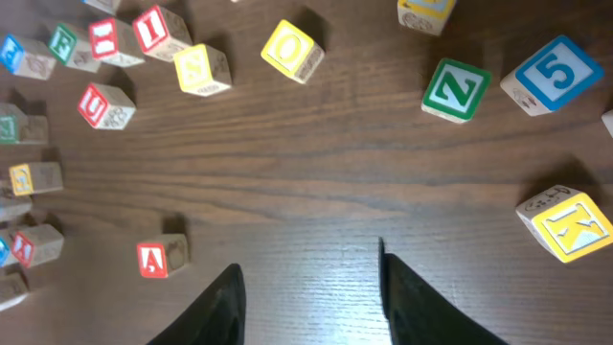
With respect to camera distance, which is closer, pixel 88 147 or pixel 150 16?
pixel 150 16

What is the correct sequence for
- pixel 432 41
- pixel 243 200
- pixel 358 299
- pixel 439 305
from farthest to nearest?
pixel 243 200 → pixel 358 299 → pixel 432 41 → pixel 439 305

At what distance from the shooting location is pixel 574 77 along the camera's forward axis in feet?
0.535

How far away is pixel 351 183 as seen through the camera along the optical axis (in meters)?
0.238

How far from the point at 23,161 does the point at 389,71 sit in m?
0.419

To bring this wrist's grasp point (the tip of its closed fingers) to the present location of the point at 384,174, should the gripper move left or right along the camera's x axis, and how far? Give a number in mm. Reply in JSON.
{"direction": "right", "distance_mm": 60}

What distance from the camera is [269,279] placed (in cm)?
26.9

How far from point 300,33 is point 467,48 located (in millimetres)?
112

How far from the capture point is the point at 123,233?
0.320 meters

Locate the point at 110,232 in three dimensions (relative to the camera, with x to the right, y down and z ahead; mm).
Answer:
(-203, 64, 325)

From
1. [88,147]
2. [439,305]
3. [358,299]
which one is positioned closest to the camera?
[439,305]

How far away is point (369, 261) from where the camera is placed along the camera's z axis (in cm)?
23.9

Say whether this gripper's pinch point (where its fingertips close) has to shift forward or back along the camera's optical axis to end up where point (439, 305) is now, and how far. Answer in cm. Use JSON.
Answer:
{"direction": "back", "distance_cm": 3.2}

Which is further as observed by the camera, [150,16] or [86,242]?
[86,242]

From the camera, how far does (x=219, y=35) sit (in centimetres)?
26.4

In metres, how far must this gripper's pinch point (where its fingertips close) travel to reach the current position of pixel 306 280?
0.172

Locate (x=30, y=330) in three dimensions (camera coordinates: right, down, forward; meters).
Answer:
(-0.340, 0.197, 0.383)

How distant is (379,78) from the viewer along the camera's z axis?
0.739 feet

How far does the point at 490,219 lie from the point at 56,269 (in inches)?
17.66

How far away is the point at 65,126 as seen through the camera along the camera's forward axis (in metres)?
0.334

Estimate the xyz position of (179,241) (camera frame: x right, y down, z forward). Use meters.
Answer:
(-0.114, 0.064, 0.286)

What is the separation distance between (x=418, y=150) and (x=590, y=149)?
10.0cm

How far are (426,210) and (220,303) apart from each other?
186 mm

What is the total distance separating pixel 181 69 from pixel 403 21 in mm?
169

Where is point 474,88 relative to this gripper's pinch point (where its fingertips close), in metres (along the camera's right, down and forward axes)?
(0.100, -0.083, 0.084)

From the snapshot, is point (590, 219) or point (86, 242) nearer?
point (590, 219)

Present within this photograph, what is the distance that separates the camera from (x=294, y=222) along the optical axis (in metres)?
0.257
